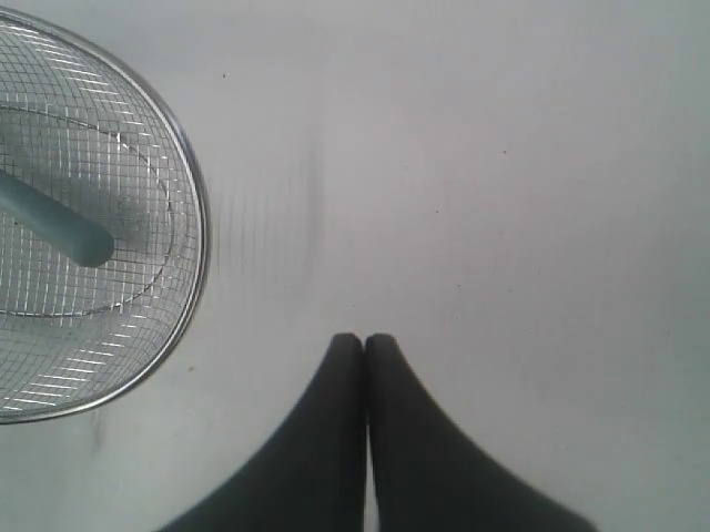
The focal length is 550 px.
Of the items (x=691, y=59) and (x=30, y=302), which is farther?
(x=30, y=302)

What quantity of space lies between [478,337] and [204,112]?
0.661 ft

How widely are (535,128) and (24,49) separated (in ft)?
0.87

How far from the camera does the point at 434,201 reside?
0.30m

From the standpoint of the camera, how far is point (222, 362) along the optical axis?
33.0 centimetres

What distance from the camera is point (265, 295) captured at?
0.32 meters

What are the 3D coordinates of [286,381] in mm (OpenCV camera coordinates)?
(-40, 82, 325)

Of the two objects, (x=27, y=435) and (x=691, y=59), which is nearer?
(x=691, y=59)

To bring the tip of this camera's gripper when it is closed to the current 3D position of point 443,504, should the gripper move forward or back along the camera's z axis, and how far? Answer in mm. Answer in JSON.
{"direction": "back", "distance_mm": 60}

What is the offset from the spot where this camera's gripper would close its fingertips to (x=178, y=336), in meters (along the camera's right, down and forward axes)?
(-0.084, 0.013, 0.145)

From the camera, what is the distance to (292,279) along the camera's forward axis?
318 millimetres

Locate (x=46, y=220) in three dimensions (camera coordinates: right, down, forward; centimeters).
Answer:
(-17.2, -1.3, 30.9)

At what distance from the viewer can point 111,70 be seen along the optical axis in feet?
0.83

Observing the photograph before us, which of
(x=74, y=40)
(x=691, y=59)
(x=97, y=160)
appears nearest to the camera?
(x=74, y=40)

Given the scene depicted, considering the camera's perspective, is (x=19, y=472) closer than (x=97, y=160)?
No

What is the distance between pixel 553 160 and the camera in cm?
29.1

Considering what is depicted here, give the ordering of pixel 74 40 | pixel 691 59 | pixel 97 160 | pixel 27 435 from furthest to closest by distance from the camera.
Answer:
1. pixel 27 435
2. pixel 97 160
3. pixel 691 59
4. pixel 74 40

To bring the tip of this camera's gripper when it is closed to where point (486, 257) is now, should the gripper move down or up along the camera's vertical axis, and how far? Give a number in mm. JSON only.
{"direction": "up", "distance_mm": 24}

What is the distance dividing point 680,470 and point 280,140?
0.930 feet

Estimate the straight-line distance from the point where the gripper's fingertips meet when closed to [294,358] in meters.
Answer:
0.21

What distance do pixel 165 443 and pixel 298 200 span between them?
17.3cm

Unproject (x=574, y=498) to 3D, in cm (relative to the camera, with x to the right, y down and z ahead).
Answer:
(12.2, 14.1, 30.6)

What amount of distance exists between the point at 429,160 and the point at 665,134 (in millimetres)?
119

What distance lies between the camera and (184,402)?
33.6 cm

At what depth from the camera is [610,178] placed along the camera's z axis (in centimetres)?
28.8

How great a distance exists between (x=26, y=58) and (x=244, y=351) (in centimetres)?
19.7

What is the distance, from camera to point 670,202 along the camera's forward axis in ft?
0.94
